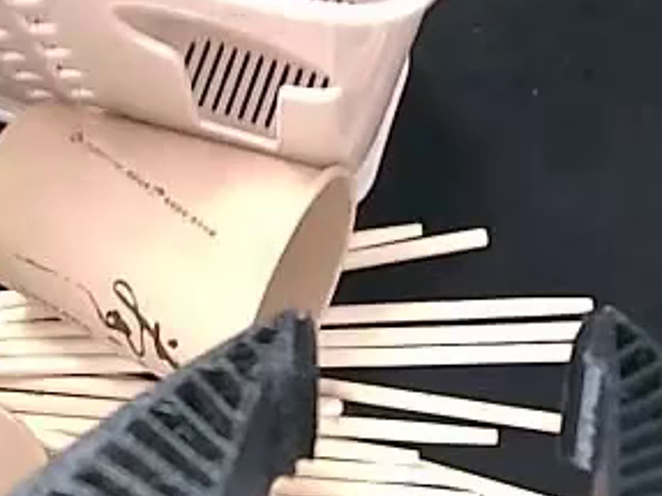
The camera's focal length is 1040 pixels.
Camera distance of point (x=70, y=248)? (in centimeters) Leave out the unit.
26.6
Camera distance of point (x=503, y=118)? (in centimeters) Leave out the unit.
33.2
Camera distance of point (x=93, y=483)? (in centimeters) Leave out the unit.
10.1
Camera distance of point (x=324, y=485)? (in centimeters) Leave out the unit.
31.8
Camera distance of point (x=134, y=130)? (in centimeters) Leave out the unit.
27.1
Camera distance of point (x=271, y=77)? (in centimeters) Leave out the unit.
32.8
